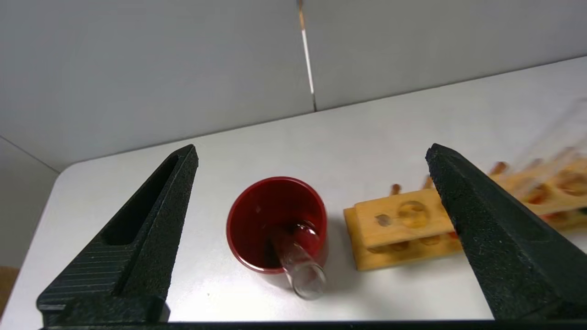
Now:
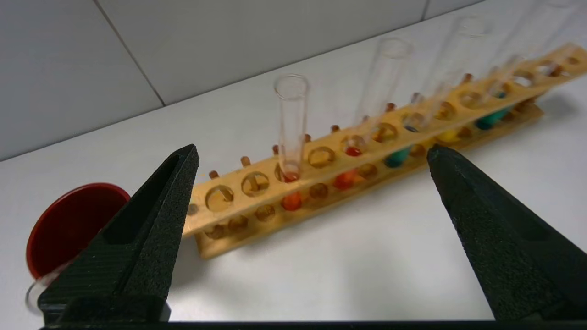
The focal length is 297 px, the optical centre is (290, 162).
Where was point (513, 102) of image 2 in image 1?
out of view
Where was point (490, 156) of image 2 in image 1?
out of view
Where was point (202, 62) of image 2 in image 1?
[365, 74]
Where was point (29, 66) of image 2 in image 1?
[226, 63]
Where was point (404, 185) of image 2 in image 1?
out of view
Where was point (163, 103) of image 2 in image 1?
[315, 108]
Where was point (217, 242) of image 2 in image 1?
[374, 256]
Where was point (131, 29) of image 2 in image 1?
[319, 37]
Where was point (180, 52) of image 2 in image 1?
[351, 62]
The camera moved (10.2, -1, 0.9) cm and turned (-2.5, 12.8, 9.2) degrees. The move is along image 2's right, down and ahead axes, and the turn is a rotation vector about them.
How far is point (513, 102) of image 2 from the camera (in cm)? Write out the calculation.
In image 1: out of view, so can't triangulate
Estimated depth: about 26.3 cm
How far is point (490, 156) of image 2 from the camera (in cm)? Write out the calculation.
In image 1: out of view, so can't triangulate
Estimated depth: about 33.2 cm
